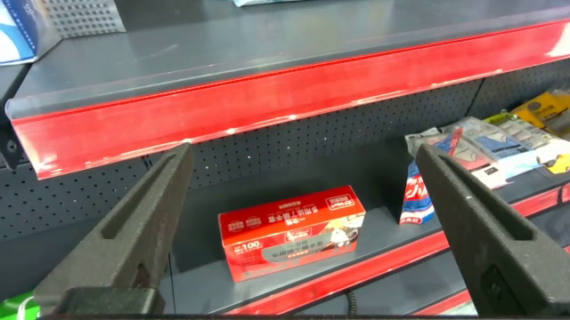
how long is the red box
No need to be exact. Approximately 24cm
